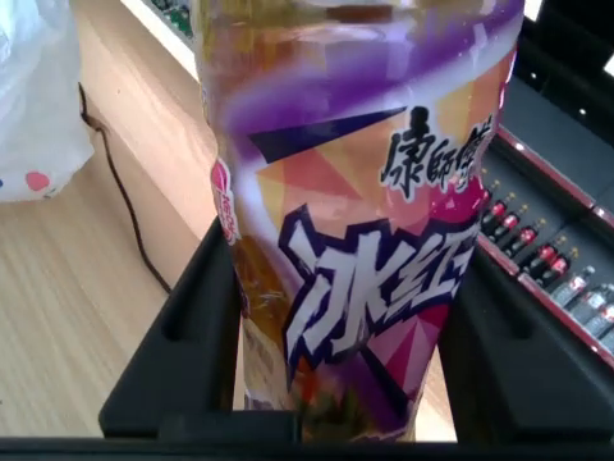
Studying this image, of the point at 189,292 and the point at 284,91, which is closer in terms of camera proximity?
the point at 284,91

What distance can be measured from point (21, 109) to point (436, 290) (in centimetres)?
30.2

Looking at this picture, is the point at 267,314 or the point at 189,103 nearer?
the point at 267,314

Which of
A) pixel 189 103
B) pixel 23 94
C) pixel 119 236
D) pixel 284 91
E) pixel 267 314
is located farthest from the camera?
pixel 189 103

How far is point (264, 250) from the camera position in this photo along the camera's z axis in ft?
0.259

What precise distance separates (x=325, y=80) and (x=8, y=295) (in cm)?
31.6

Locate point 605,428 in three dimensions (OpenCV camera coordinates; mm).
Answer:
(46, 31, 64)

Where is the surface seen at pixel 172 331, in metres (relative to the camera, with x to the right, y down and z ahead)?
(-0.027, 0.020, 0.081)

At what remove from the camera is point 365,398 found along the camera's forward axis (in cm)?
9.2

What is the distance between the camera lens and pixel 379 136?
6.6 cm

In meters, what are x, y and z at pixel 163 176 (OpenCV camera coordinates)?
(-0.198, -0.074, 0.566)

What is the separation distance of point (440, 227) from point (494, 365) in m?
0.026

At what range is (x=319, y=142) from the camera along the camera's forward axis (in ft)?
0.219

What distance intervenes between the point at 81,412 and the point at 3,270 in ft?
0.402

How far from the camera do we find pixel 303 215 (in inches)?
2.87

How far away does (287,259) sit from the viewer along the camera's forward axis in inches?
3.06

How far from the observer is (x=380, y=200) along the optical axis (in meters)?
0.071

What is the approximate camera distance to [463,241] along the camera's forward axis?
0.081 m

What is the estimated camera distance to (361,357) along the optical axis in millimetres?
87

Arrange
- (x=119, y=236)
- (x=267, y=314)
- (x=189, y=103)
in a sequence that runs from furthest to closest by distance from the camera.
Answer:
(x=189, y=103), (x=119, y=236), (x=267, y=314)

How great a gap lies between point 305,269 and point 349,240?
0.035ft

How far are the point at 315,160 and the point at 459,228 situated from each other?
0.103 ft

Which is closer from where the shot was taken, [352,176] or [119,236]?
[352,176]
